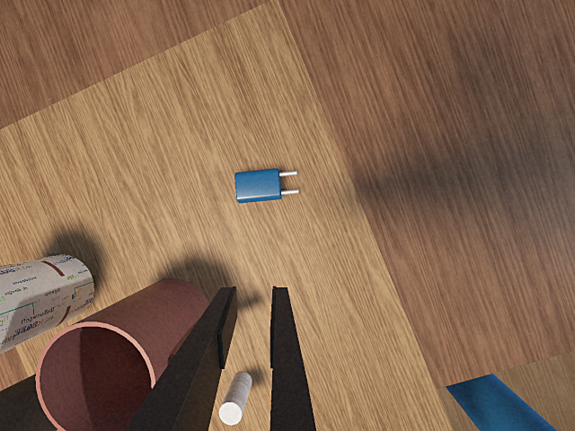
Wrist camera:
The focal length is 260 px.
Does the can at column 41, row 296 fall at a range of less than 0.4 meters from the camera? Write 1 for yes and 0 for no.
1

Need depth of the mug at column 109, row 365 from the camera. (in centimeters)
24.0

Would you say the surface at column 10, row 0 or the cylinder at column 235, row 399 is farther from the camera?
surface at column 10, row 0

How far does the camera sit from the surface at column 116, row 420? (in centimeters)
20.0

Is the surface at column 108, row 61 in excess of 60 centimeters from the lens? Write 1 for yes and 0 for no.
0

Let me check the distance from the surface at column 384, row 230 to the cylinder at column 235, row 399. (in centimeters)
22.0

